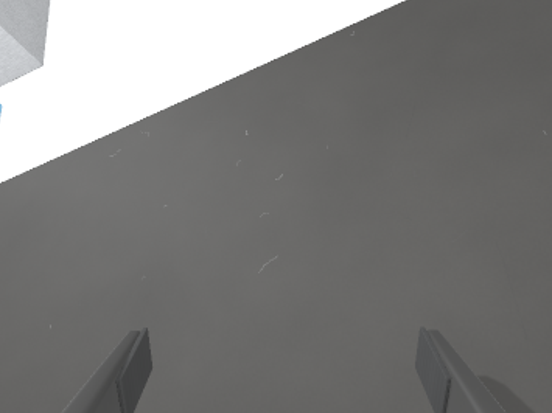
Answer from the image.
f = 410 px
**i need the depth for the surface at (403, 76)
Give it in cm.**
16.3

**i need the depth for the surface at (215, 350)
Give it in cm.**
13.6

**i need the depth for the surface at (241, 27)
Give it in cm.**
145.5

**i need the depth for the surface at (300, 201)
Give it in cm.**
15.2

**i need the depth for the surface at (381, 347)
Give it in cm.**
12.0

